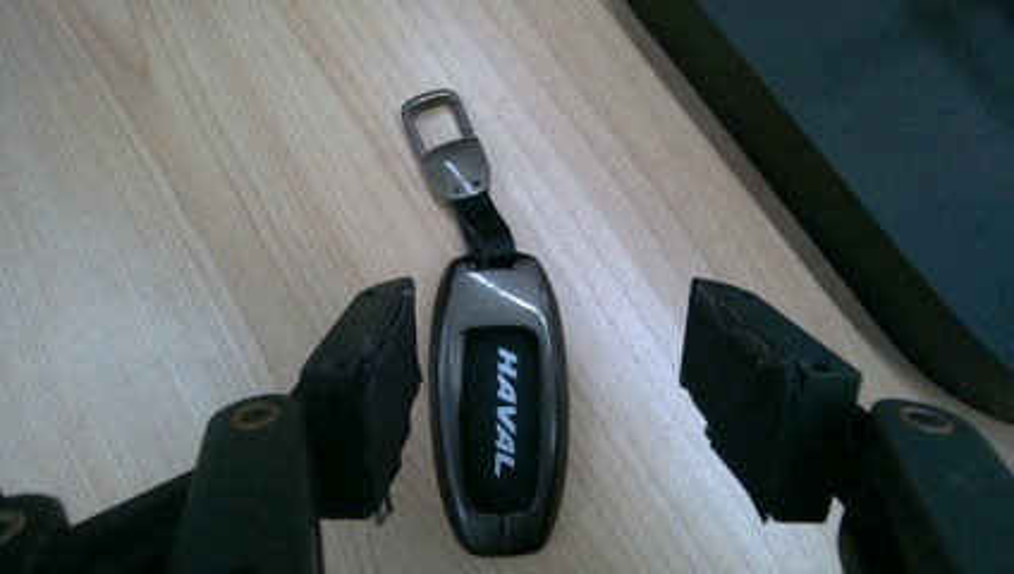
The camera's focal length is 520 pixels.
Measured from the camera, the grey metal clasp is 0.173 meters away.
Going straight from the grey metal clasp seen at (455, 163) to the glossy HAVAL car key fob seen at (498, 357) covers 0.066 meters.
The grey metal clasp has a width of 0.021 meters.
